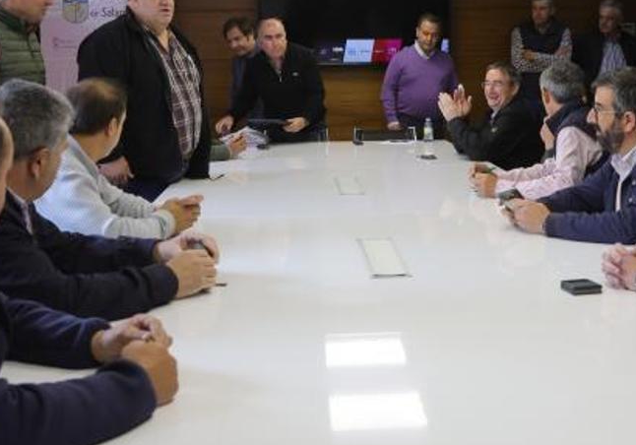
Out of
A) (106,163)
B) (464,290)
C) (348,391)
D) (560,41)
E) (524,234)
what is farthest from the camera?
(560,41)

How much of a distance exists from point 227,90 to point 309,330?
7275 mm

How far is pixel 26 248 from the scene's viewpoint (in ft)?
6.12

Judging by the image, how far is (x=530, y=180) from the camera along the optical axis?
379 centimetres

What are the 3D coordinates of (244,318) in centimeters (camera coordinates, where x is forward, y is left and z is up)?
(189, 15, -19)

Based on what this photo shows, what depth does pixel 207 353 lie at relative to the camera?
1668mm

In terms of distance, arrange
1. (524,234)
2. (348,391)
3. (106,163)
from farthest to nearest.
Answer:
(106,163) > (524,234) > (348,391)

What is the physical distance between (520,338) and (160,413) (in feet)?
2.25

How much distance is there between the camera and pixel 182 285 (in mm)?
2020

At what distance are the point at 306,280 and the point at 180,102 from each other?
175cm

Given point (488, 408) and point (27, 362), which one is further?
point (27, 362)

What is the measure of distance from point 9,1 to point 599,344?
3196 millimetres

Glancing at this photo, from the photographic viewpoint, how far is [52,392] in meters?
1.26

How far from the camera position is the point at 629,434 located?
128 centimetres

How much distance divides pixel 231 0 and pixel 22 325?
7351 millimetres

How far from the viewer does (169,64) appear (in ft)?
12.1

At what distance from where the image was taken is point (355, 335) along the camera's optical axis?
5.77ft

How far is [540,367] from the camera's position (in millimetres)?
1556

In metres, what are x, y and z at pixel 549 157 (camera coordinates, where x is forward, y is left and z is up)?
(4.12, -1.04, 0.29)

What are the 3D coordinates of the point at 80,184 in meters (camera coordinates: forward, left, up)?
(2.50, 0.63, 0.10)

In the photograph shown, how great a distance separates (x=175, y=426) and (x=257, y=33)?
260 inches

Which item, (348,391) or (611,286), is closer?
(348,391)

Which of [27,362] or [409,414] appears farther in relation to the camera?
[27,362]
